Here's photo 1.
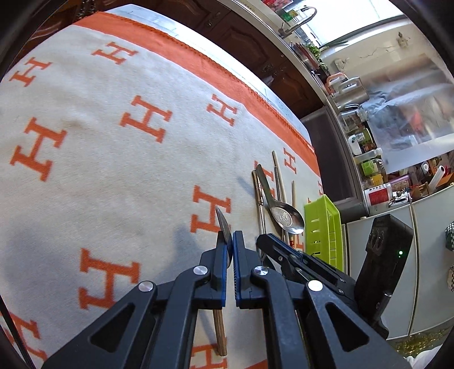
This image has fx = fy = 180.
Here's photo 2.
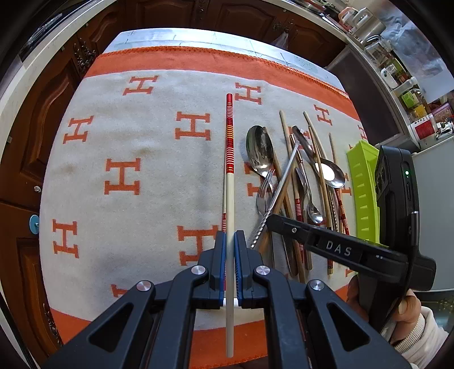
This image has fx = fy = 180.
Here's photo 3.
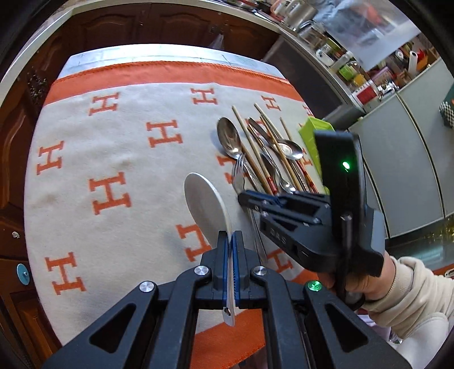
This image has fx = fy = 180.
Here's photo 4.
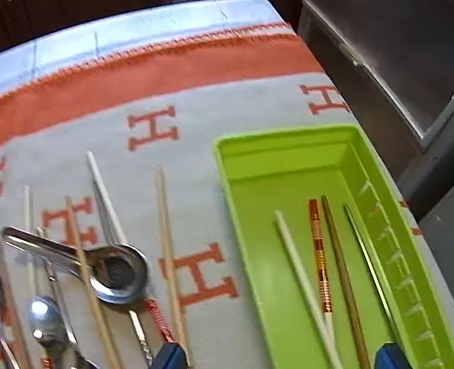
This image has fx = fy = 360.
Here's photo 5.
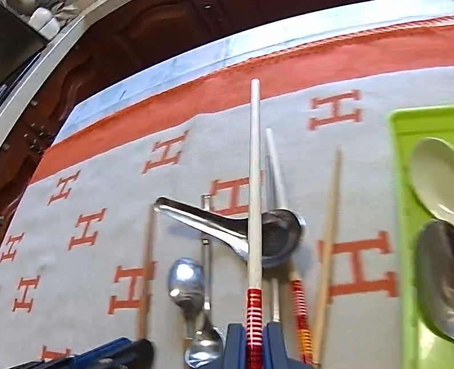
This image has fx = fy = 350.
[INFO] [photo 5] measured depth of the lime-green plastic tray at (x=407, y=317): 4.8 inches
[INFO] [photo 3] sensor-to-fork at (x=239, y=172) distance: 9.8 inches
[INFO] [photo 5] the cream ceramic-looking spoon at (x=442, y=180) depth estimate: 7.1 inches
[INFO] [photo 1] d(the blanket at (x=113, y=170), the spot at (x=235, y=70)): 13.1 inches
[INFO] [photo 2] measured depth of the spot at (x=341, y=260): 3.7 inches
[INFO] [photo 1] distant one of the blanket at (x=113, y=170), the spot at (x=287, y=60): The spot at (x=287, y=60)
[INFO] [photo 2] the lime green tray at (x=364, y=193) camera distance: 9.6 inches
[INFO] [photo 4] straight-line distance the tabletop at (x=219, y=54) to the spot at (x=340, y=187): 8.2 inches
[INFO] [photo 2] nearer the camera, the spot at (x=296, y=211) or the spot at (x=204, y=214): The spot at (x=204, y=214)
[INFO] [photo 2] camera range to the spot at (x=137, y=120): 7.7 inches
